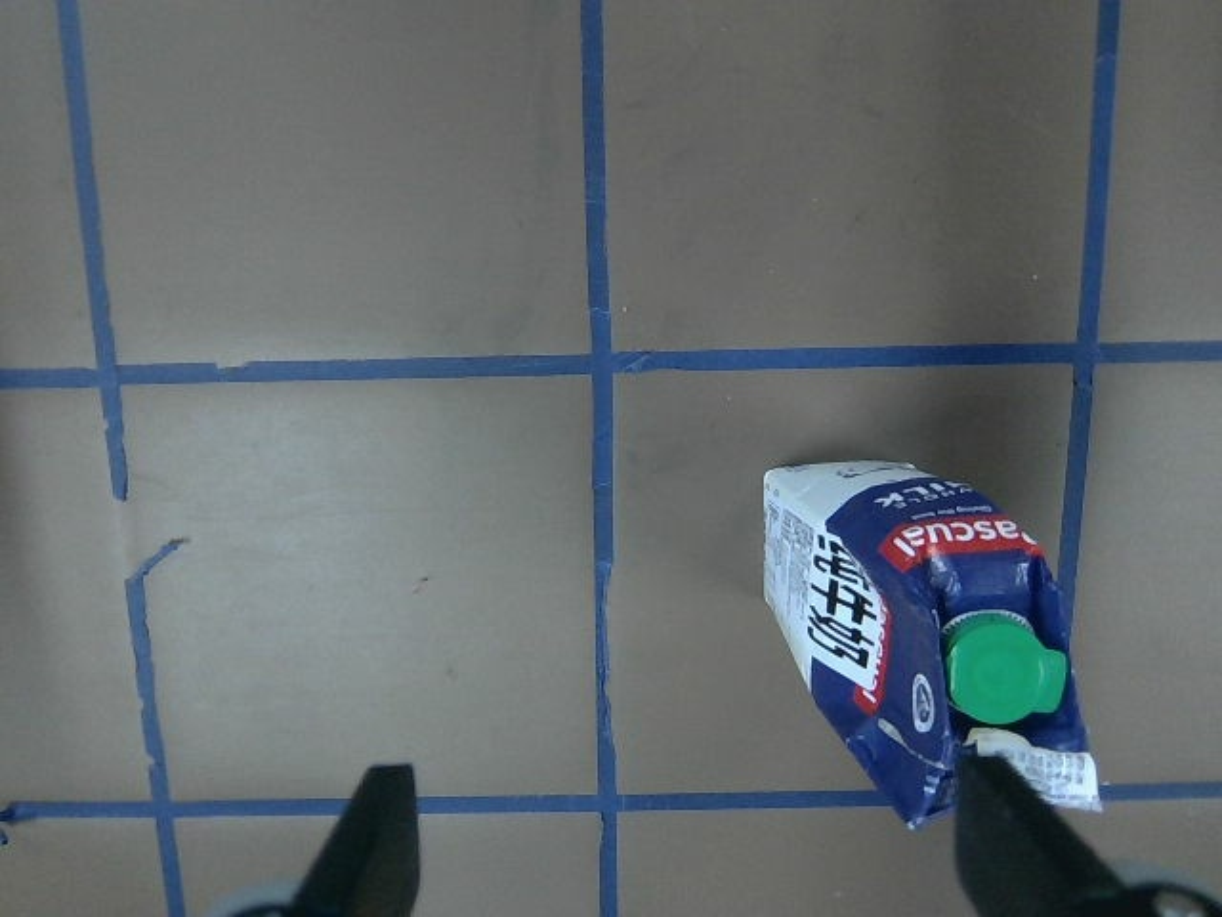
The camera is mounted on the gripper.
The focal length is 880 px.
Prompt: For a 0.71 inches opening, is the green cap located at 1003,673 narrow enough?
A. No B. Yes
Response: A.

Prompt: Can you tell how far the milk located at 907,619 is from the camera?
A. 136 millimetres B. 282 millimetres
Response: B.

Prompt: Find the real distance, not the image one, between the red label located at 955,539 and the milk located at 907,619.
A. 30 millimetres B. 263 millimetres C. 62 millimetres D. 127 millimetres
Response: A.

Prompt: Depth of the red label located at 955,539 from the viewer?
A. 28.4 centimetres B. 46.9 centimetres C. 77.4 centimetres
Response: A.

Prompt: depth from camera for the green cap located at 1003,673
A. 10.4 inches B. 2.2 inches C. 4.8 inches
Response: A.

